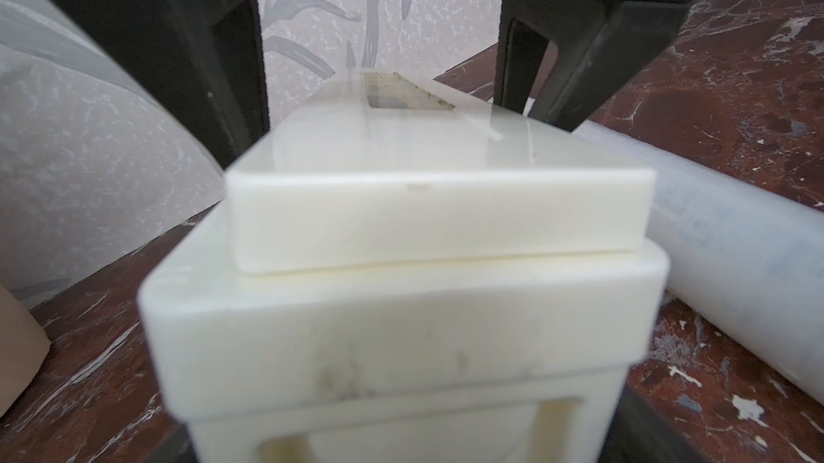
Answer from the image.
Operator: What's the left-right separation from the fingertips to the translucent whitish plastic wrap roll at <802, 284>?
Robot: right: 13.8 centimetres
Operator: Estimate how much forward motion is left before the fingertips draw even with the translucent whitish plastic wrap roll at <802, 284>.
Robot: 3.6 centimetres
